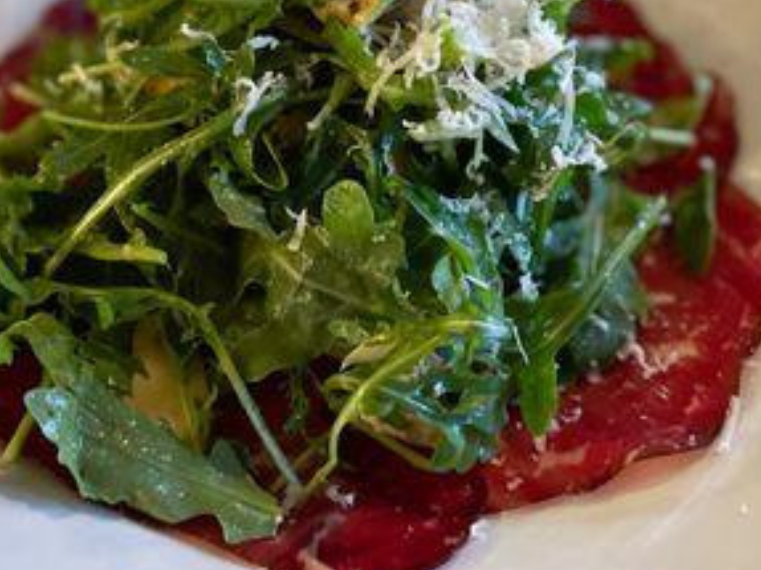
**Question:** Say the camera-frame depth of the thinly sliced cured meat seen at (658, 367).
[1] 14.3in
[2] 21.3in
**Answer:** 1

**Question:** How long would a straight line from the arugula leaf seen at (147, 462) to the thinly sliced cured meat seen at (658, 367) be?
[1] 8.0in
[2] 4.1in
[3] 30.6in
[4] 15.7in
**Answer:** 2

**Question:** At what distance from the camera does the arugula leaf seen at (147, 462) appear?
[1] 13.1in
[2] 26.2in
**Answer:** 1

